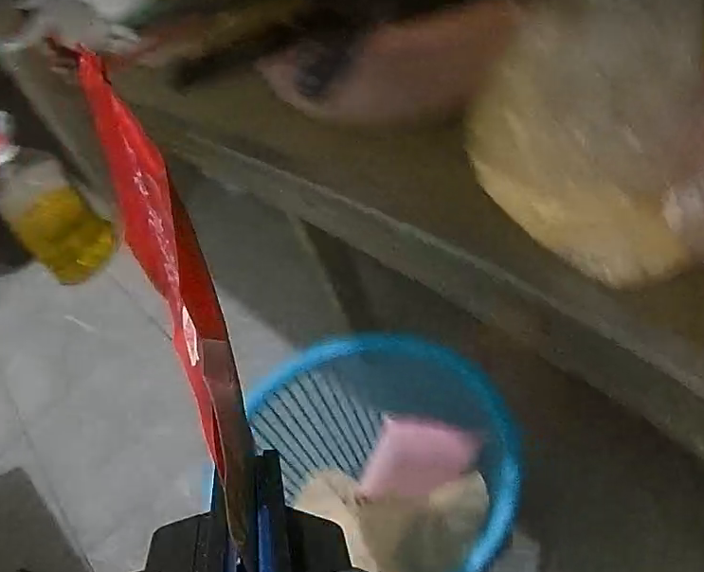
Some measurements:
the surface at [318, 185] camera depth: 42.7 centimeters.
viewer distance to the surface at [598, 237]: 29.0 centimeters.
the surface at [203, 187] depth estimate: 116.2 centimeters.
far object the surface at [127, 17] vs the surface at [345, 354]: The surface at [127, 17].
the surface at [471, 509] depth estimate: 42.4 centimeters.
